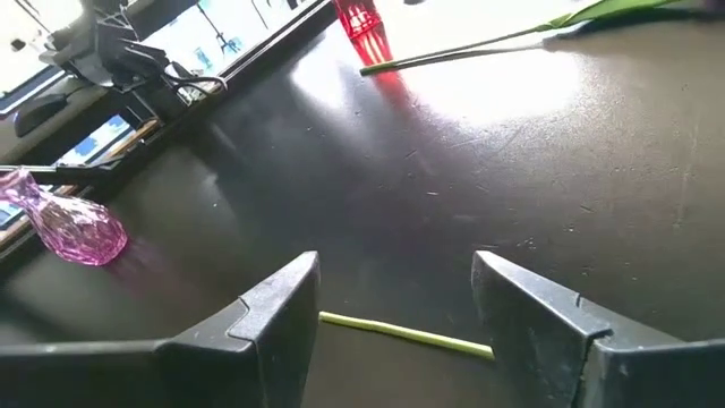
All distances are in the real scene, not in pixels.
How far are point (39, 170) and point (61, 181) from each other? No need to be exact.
1 inch.
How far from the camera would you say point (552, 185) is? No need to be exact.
8 inches.
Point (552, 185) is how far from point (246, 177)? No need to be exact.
11 inches.
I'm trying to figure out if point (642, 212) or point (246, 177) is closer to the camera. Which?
Point (642, 212).
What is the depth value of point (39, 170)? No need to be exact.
18 inches.
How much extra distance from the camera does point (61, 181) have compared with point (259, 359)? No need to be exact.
17 inches.
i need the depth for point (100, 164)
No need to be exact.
20 inches.
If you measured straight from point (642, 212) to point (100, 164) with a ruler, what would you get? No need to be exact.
24 inches.
